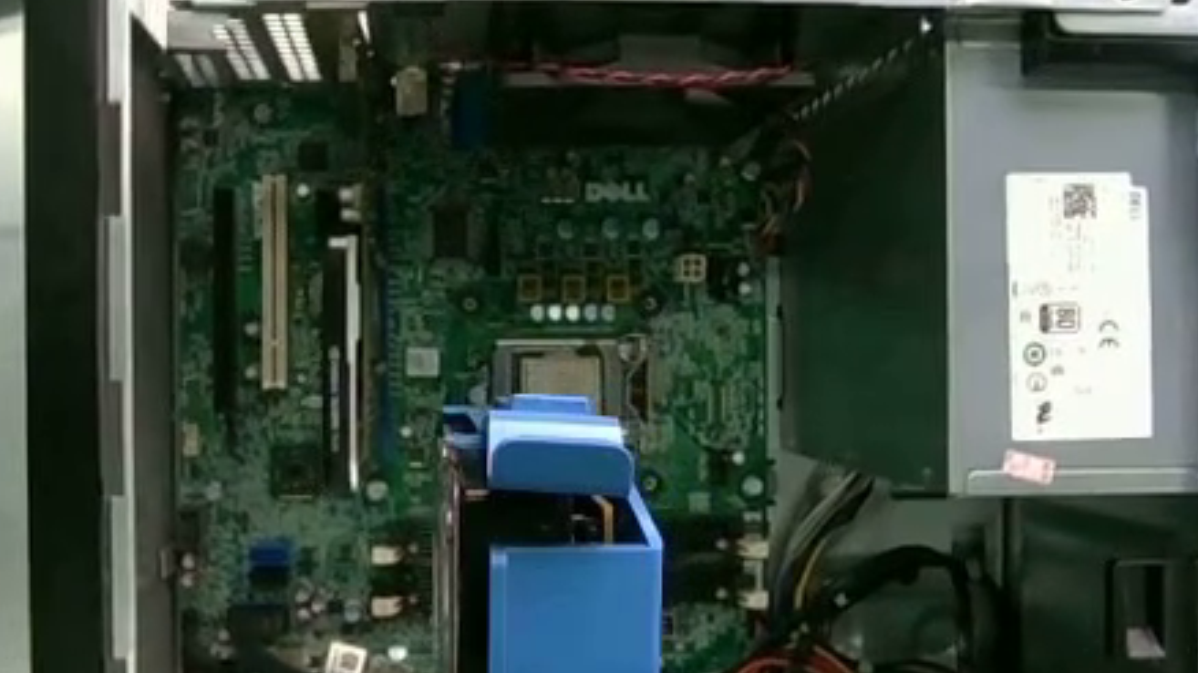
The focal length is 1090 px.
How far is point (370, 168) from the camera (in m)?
0.439
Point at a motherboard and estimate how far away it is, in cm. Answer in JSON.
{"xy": [400, 310], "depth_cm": 44.5}
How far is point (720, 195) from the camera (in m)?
0.450
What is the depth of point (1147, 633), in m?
0.319
